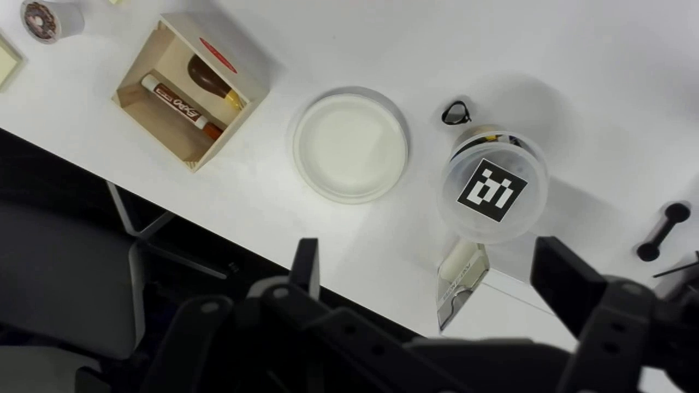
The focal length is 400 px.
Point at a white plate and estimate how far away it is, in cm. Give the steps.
Location: (350, 142)
Edge pixels: (297, 126), (402, 171)
Apparent span = √((402 − 297)² + (171 − 126)²) = 114 px
Physical span ≈ 14.6 cm
Distance = focal length × physical span ÷ apparent span = 400 × 14.6 ÷ 114 = 51.2 cm
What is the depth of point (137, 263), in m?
1.028
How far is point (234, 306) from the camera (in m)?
0.115
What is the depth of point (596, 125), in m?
0.472
